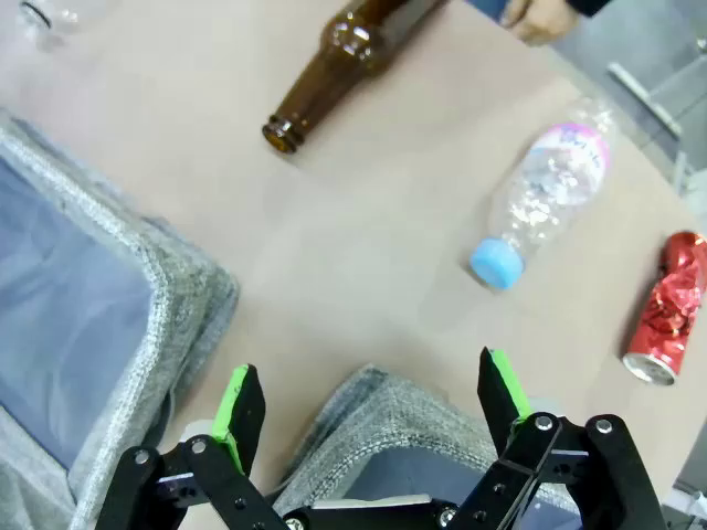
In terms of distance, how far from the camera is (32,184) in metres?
0.223

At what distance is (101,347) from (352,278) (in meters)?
0.172

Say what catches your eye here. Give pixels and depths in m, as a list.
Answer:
- blue cap (497, 263): 0.225 m
- dented red can (665, 308): 0.246 m

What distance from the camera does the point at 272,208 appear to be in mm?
251

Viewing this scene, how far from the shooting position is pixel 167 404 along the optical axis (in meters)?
0.194

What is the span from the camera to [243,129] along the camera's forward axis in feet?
0.830

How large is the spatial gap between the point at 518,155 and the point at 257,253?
0.200 metres

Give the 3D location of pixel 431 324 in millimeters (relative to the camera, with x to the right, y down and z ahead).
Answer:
(50, 33, 257)

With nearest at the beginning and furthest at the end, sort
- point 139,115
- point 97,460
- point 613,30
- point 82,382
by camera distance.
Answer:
point 97,460 → point 82,382 → point 139,115 → point 613,30

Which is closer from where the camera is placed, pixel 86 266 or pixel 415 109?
pixel 86 266

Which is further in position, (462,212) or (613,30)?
(613,30)

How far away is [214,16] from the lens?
258 millimetres

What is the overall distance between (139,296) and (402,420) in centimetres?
17.3

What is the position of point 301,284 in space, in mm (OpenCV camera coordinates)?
(-33, 7, 249)

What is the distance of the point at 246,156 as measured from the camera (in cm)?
25.2

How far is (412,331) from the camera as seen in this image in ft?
0.836

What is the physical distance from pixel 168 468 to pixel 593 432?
0.114 meters

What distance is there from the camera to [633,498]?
6.4cm
